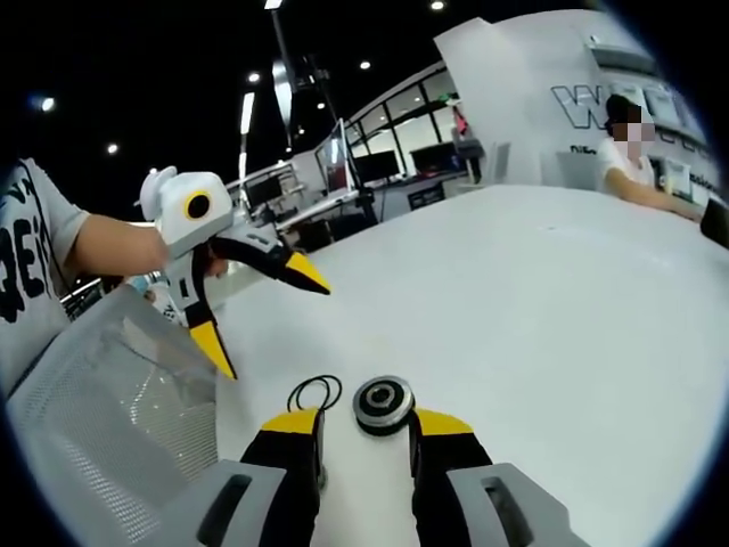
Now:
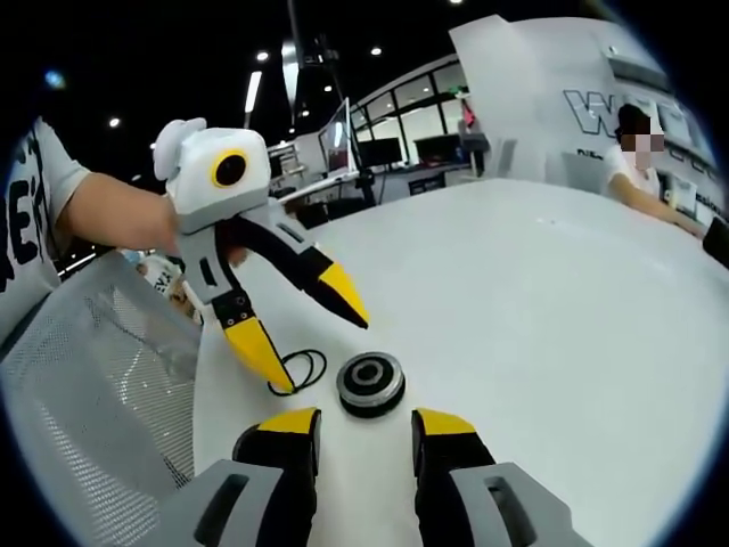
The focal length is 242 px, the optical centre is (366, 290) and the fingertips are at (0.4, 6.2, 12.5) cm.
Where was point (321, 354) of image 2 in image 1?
[336, 379]
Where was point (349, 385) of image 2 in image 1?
[364, 408]
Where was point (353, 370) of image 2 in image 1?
[367, 394]
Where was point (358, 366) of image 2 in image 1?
[372, 390]
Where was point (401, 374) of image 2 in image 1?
[411, 395]
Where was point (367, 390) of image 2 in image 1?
[381, 411]
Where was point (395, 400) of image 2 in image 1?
[406, 419]
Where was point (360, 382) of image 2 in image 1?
[374, 404]
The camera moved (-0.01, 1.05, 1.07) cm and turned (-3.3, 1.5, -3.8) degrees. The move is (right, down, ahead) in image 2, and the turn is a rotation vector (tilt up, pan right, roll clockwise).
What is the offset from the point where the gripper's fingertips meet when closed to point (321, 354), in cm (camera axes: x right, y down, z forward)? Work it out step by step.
Same point in image 1: (336, 379)
Lens distortion: small
Corrected for the turn = (336, 379) rotated by (3.3, -1.5, 3.8) degrees = (325, 361)
Parallax in y = 361 − 354 = 7 px, too small to triangulate
Estimated depth ≈ 19.2 cm
Right of the camera ≈ -3.7 cm
Down from the camera ≈ 5.3 cm
Offset = (right, down, depth) − fingertips = (-3.7, 5.3, 19.2) − (0.4, 6.2, 12.5) = (-4.1, -0.9, 6.7) cm
Would closing now pinch that exact spot? no
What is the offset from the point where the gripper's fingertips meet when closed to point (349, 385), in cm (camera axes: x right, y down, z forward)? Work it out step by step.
Same point in image 1: (364, 408)
Lens distortion: small
Corrected for the turn = (364, 408) rotated by (3.3, -1.5, 3.8) degrees = (351, 391)
Parallax in y = 391 − 385 = 6 px, too small to triangulate
Estimated depth ≈ 13.8 cm
Right of the camera ≈ -1.1 cm
Down from the camera ≈ 5.8 cm
Offset = (right, down, depth) − fingertips = (-1.1, 5.8, 13.8) − (0.4, 6.2, 12.5) = (-1.5, -0.4, 1.3) cm
Would closing now pinch that exact spot? maybe
